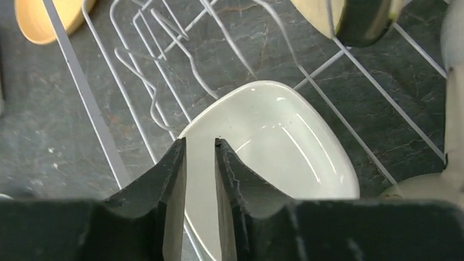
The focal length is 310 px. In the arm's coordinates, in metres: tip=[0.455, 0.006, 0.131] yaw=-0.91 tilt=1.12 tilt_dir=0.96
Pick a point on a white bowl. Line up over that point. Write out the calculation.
White bowl: pixel (281, 138)
Spot straight below the gripper: (259, 148)
Error right in the image ~ 0.016 m
Error up in the image ~ 0.007 m
Image right, in the arm's axes = (cos(yaw), sin(yaw)) = (cos(-0.91), sin(-0.91)) = (0.614, -0.790)
Image up, in the arm's axes = (-sin(yaw), cos(yaw)) = (0.790, 0.614)
Move = error right * image right + error up * image up = 0.016 * (0.614, -0.790) + 0.007 * (0.790, 0.614) = (0.015, -0.008) m
Goal = tip + move = (0.455, 0.006) + (0.015, -0.008) = (0.470, -0.002) m
Distance to move = sqrt(0.015**2 + (-0.008)**2) = 0.017 m
Lined up to begin with (within 0.02 m)? 0.017 < 0.02, so yes
